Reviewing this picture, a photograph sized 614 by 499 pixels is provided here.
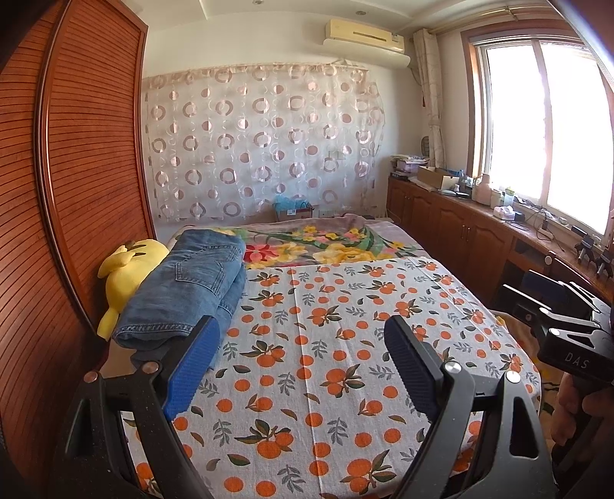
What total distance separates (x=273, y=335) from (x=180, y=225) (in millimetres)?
2033

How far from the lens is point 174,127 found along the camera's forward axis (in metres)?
1.602

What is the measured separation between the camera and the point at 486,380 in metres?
0.067

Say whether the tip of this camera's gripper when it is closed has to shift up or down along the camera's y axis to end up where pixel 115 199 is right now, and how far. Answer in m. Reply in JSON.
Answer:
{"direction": "up", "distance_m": 0.282}

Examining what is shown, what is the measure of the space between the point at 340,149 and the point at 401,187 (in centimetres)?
67.4

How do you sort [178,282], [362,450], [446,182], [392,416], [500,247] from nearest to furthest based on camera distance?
[362,450], [392,416], [178,282], [500,247], [446,182]

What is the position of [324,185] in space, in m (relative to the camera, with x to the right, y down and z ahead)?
(0.214, -0.672, 2.142)

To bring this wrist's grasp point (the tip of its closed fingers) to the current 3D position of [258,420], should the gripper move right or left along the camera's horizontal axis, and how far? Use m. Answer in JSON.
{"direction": "left", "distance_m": 0.051}

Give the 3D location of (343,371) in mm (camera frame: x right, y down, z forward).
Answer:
(57, 154, 289)

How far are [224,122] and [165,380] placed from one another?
210.8 centimetres

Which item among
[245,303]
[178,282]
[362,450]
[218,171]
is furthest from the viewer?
[218,171]

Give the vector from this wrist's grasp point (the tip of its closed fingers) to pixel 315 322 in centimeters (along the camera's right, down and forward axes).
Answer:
(2.3, 7.3, 25.1)

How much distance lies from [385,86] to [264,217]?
179.3 centimetres

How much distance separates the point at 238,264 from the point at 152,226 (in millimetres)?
1053

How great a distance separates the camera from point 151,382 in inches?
2.43

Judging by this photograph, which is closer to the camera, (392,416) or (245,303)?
(392,416)

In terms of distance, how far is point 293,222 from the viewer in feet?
5.222

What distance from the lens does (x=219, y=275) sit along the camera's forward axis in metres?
0.348

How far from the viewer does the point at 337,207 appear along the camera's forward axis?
2240 mm

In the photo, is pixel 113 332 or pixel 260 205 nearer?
pixel 113 332

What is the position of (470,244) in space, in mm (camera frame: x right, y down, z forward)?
(1165, -86, 1333)

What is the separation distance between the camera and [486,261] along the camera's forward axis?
120.4 centimetres

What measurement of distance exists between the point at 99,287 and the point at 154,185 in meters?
1.530

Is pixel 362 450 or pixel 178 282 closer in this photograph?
pixel 362 450

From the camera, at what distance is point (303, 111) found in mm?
1791

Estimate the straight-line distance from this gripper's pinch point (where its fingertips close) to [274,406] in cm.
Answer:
19.0

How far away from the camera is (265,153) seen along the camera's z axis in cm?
191.6
